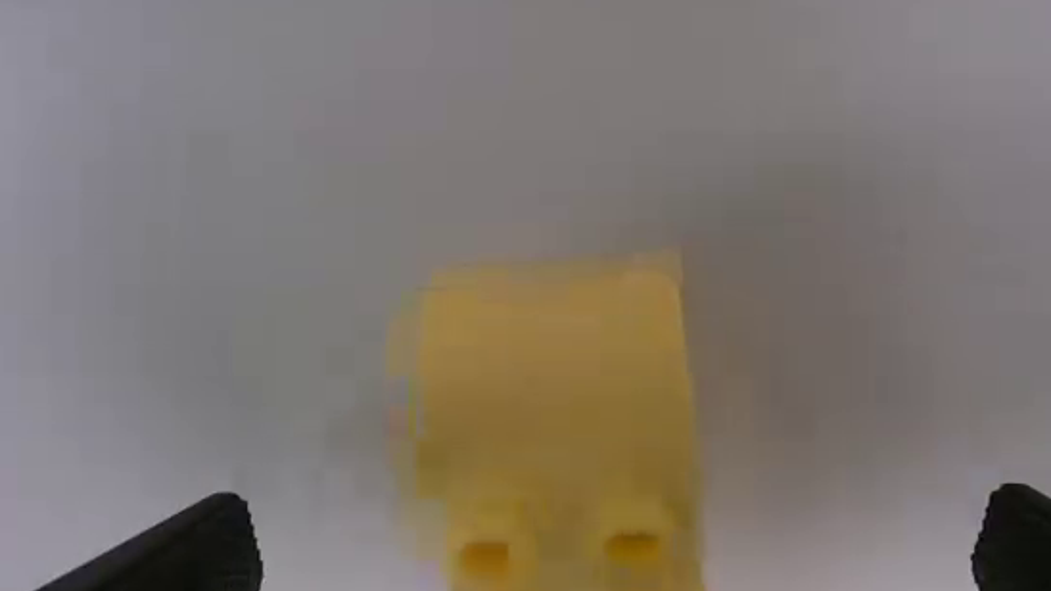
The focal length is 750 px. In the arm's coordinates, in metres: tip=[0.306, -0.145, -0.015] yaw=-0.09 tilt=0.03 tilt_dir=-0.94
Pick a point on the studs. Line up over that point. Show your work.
Studs: at (637, 543)
Going straight down, the gripper lands at: (620, 532)
Error right in the image ≈ 0.002 m
Error up in the image ≈ 0.003 m
Image right, in the arm's axes = (cos(yaw), sin(yaw)) = (cos(-0.09), sin(-0.09)) = (0.996, -0.090)
Image up, in the arm's axes = (-sin(yaw), cos(yaw)) = (0.090, 0.996)
Move = error right · image right + error up · image up = 0.002 · (0.996, -0.090) + 0.003 · (0.090, 0.996) = (0.002, 0.003) m
New position = tip + move = (0.306, -0.145) + (0.002, 0.003) = (0.308, -0.142) m
Distance to move = √(0.002² + 0.003²) = 0.004 m
Lined up to begin with (within 0.02 m)? 0.004 < 0.02, so yes
